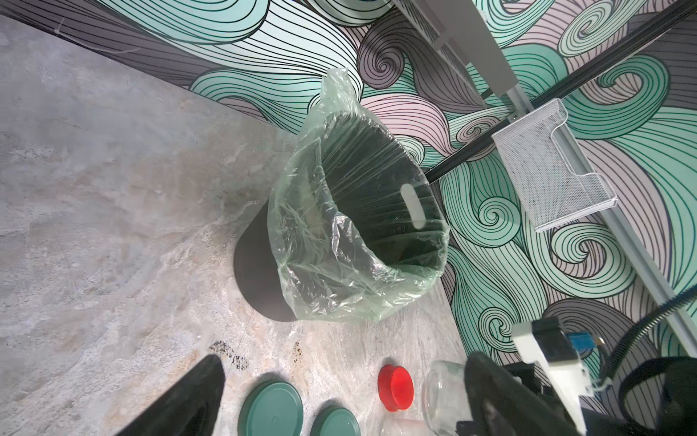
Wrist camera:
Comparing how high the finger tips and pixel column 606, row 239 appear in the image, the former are lower.
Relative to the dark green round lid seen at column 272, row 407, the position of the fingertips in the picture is higher.
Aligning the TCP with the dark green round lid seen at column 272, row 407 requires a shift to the left.
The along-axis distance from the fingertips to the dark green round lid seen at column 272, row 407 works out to 12 cm.
